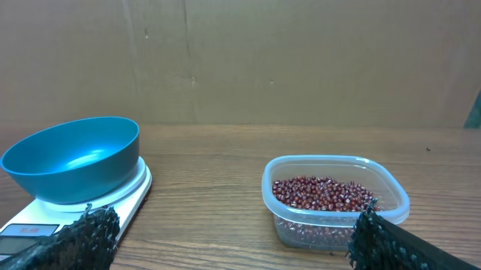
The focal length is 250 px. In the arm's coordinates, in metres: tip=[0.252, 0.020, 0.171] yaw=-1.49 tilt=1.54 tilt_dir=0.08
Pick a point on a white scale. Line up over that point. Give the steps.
White scale: at (42, 218)
Going straight down, the gripper lands: below the image
Offset right in the image ≈ -0.263 m
Offset up in the image ≈ 0.163 m
Image right, in the arm's axes = (cos(yaw), sin(yaw)) = (cos(-1.49), sin(-1.49)) = (0.081, -0.997)
Image up, in the arm's axes = (-sin(yaw), cos(yaw)) = (0.997, 0.081)
Move = offset right * image right + offset up * image up = -0.263 * (0.081, -0.997) + 0.163 * (0.997, 0.081) = (0.141, 0.275) m
Target = tip + move = (0.252, 0.020) + (0.141, 0.275) = (0.393, 0.295) m
Length of the move = sqrt(0.141^2 + 0.275^2) = 0.309 m
Lined up before moving (within 0.02 m)? 0.309 >= 0.02, so no
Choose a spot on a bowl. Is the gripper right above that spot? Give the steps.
Bowl: at (311, 229)
Going straight down, the gripper lands: below the image
Offset right in the image ≈ 0.073 m
Offset up in the image ≈ 0.117 m
Image right, in the arm's axes = (cos(yaw), sin(yaw)) = (cos(-1.49), sin(-1.49)) = (0.081, -0.997)
Image up, in the arm's axes = (-sin(yaw), cos(yaw)) = (0.997, 0.081)
Move = offset right * image right + offset up * image up = 0.073 * (0.081, -0.997) + 0.117 * (0.997, 0.081) = (0.123, -0.063) m
Target = tip + move = (0.252, 0.020) + (0.123, -0.063) = (0.375, -0.043) m
Length of the move = sqrt(0.123^2 + (-0.063)^2) = 0.138 m
Lined up (within 0.02 m)? 0.138 >= 0.02, so no
